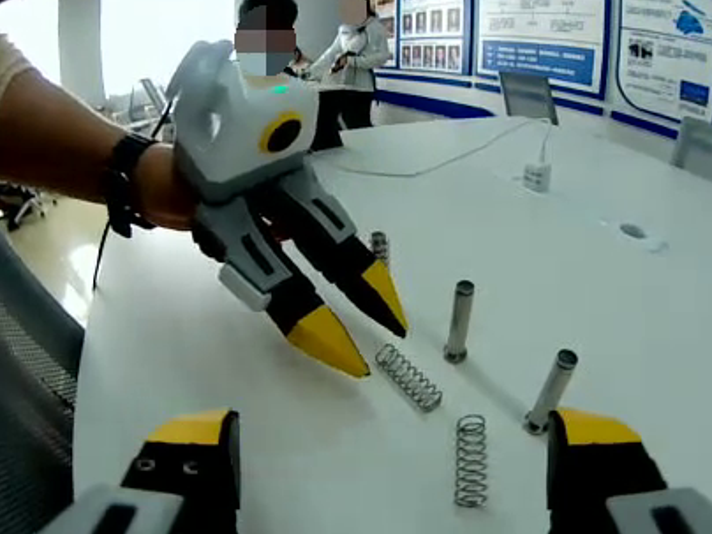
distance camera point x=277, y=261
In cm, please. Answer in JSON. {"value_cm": 20.1}
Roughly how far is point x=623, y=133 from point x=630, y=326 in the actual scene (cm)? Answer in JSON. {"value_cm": 213.3}
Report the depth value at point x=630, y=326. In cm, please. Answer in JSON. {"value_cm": 23.9}
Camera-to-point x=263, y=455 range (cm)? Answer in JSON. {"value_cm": 18.0}
